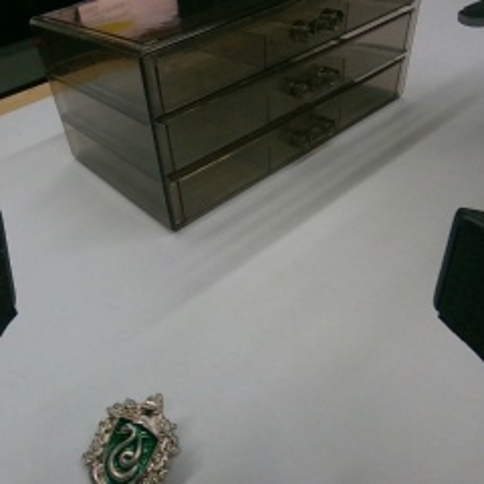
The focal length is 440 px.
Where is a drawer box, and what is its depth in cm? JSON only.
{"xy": [204, 87], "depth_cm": 23.0}
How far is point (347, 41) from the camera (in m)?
0.284
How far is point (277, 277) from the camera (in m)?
0.229
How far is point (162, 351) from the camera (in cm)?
20.2
